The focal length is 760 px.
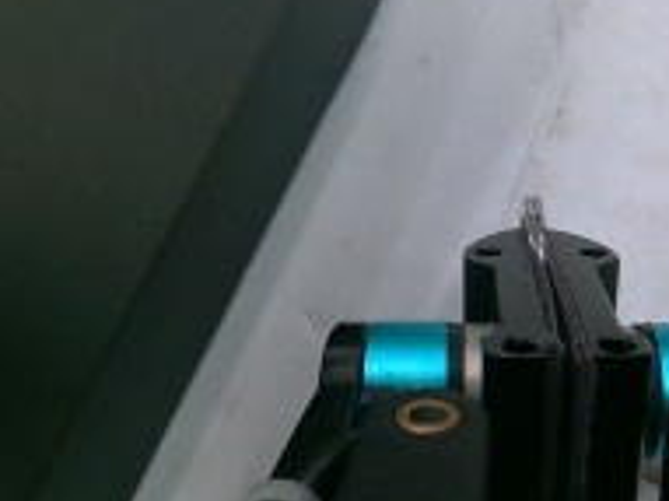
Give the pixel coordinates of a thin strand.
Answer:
(565, 64)

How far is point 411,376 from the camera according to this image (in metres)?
0.083

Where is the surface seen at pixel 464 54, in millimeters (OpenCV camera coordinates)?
(25, -37, 142)

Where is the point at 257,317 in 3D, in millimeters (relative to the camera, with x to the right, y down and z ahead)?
(-13, 12, 139)

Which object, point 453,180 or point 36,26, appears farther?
point 36,26

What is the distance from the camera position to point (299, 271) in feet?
0.455

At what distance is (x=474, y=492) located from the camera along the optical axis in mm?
61

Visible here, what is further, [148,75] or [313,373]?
[148,75]

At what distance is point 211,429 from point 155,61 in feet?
0.235

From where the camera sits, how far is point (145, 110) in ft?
0.503

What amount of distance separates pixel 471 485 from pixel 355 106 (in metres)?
0.095

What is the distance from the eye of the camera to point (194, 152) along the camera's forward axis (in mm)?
149

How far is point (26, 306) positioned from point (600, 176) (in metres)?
0.107

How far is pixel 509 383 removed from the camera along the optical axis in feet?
0.253

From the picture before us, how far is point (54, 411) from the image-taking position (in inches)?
5.59

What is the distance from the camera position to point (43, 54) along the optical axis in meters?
0.162

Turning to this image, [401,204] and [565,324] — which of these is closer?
[565,324]

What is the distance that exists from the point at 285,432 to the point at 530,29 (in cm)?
8.6
